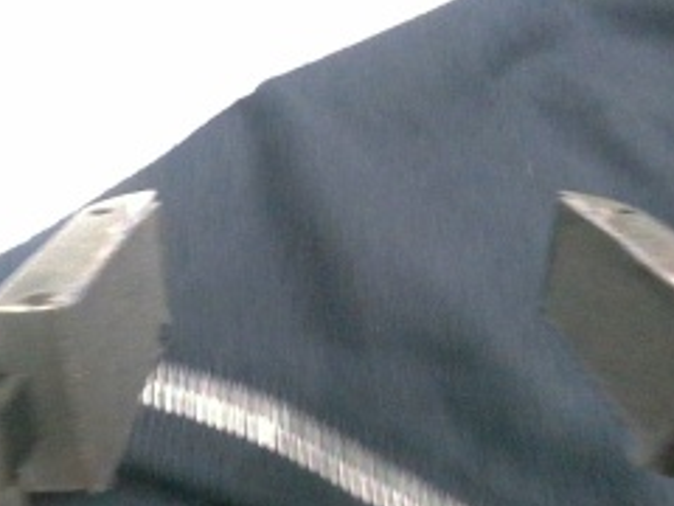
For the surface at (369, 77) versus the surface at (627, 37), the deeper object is the surface at (627, 37).
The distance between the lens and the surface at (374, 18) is 11.7 in.
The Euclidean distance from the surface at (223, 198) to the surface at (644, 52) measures 9.0 in.
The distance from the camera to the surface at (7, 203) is 7.2 in.
